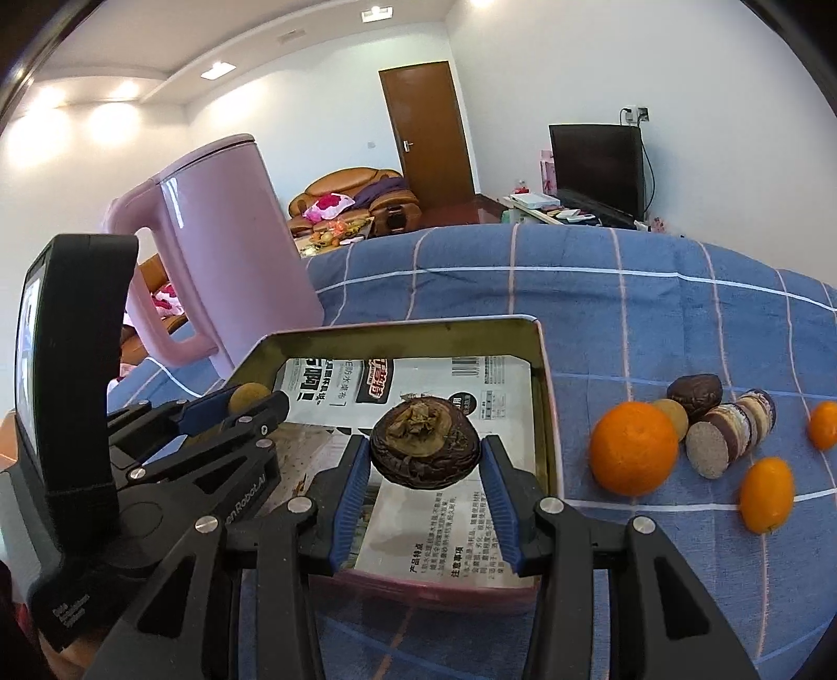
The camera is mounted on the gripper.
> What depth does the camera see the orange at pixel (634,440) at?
About 11.7 cm.
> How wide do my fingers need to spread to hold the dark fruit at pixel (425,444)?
About 3.7 cm.
